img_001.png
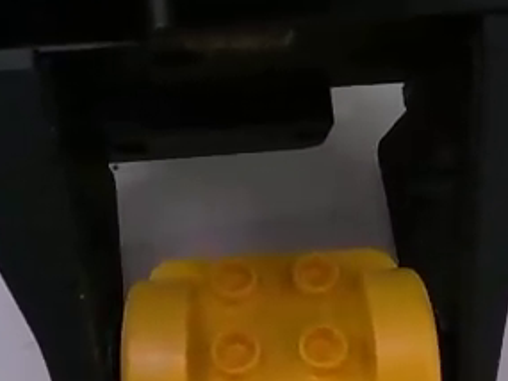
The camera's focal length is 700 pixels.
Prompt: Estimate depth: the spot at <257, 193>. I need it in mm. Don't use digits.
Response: One hundred eighty millimetres

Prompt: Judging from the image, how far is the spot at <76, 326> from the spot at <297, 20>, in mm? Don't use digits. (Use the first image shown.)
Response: Fifty-eight millimetres

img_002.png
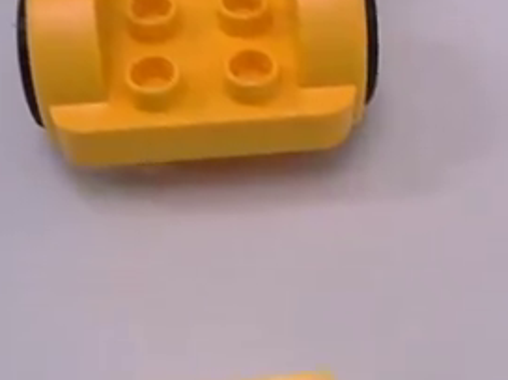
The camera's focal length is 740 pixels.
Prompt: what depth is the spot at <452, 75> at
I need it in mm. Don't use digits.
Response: One hundred fifty-two millimetres

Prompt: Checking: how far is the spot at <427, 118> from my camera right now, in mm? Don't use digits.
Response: One hundred forty-five millimetres

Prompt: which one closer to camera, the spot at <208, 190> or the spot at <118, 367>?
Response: The spot at <118, 367>

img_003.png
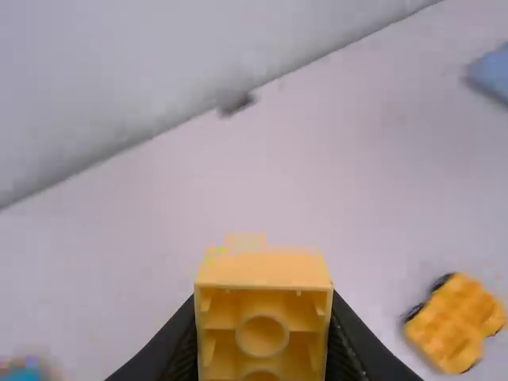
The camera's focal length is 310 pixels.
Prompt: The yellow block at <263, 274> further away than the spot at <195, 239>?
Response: No

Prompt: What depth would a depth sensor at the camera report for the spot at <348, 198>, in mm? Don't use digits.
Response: Three hundred eighty-two millimetres

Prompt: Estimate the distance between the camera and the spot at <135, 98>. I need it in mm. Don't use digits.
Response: Four hundred twenty-eight millimetres

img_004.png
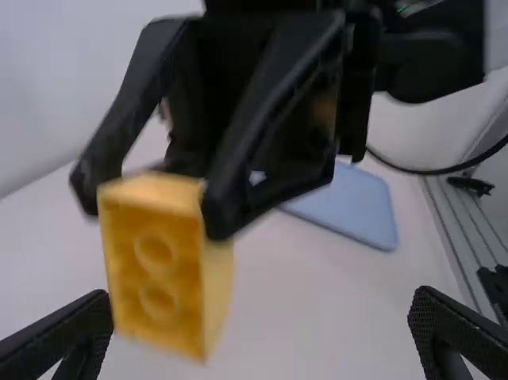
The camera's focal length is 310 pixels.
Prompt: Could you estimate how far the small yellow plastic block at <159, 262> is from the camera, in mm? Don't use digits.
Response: Seventy-six millimetres

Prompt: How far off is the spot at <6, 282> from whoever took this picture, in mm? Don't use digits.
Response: Three hundred eighteen millimetres

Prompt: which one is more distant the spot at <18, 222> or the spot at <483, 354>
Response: The spot at <18, 222>

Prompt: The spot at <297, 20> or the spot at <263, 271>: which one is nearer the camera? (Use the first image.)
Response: The spot at <297, 20>

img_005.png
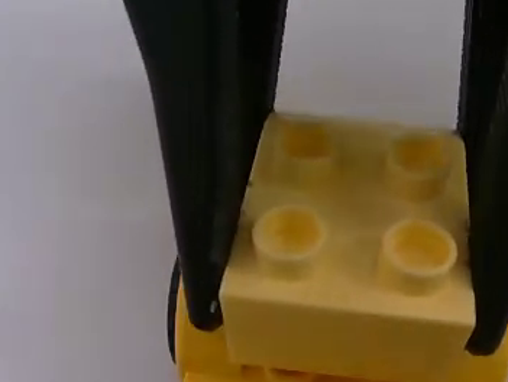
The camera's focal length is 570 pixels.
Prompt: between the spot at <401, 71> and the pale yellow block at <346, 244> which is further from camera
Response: The spot at <401, 71>

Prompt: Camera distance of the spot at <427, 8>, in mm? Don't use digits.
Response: Two hundred fourteen millimetres

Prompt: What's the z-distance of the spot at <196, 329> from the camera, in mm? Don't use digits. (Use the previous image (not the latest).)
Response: Seventy-eight millimetres

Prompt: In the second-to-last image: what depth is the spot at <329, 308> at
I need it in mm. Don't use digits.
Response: Four hundred six millimetres

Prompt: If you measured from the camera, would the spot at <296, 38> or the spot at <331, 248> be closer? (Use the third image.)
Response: The spot at <331, 248>

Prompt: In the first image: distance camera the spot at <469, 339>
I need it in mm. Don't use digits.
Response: One hundred eighteen millimetres

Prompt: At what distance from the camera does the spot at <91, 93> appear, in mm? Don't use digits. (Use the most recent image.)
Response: One hundred eighty-three millimetres

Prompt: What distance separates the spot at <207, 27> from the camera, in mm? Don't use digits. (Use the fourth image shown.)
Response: One hundred twenty millimetres

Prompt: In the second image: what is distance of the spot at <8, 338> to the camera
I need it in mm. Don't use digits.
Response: One hundred eighteen millimetres

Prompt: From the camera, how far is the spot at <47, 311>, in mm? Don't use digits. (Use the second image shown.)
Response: One hundred twenty-one millimetres

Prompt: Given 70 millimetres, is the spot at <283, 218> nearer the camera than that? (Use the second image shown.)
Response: No

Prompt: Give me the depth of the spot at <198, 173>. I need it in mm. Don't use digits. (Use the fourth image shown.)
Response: One hundred thirty millimetres

